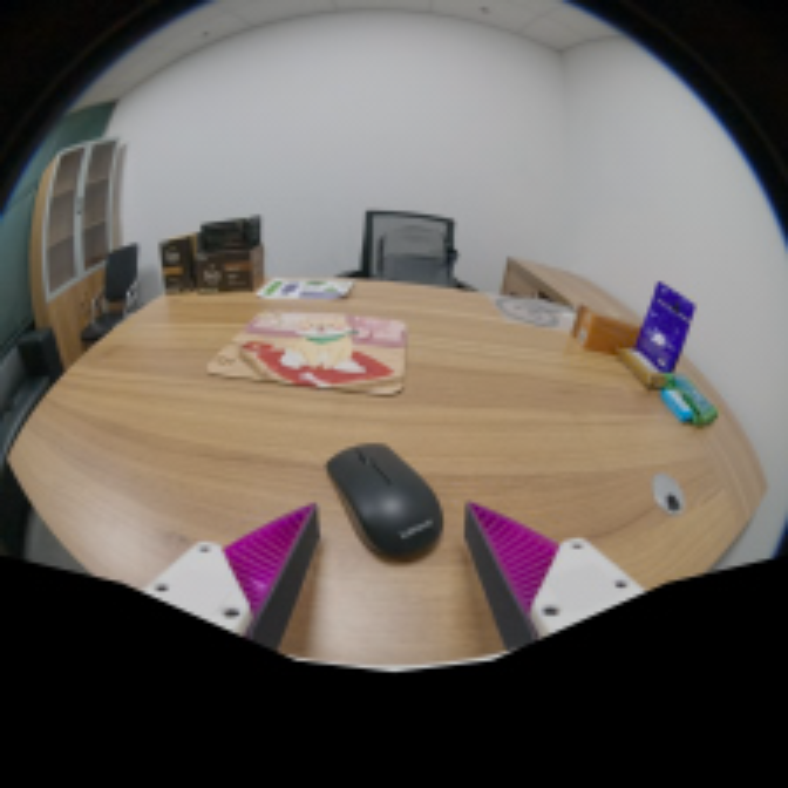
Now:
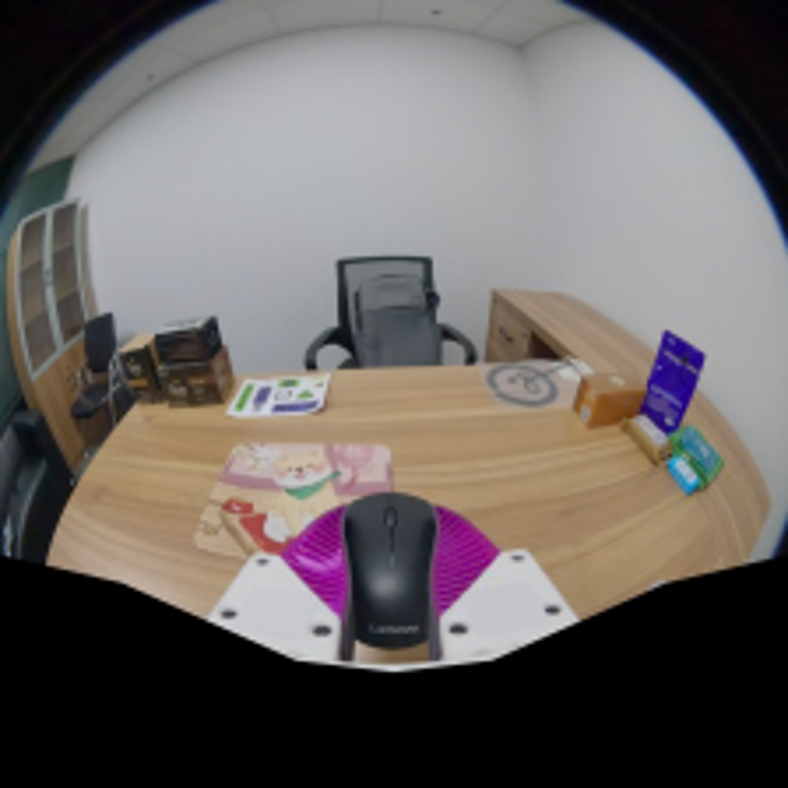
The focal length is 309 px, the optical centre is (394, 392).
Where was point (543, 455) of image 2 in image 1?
[543, 352]
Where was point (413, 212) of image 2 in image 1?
[441, 181]
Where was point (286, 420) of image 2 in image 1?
[311, 301]
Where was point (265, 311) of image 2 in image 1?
[289, 255]
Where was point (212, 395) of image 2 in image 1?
[244, 282]
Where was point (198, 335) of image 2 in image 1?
[244, 227]
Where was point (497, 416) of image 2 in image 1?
[503, 323]
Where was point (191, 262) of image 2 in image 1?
[224, 202]
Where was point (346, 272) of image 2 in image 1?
[373, 222]
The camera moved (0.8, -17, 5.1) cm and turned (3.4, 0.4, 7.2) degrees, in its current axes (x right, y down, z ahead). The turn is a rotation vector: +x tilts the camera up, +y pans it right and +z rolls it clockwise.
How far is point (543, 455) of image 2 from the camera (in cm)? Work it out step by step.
Same point in image 1: (543, 352)
Lens distortion: too large to triangulate
Depth ≈ 43.8 cm
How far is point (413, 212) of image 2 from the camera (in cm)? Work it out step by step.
Same point in image 1: (441, 181)
Lens distortion: too large to triangulate
Depth ≈ 144.0 cm
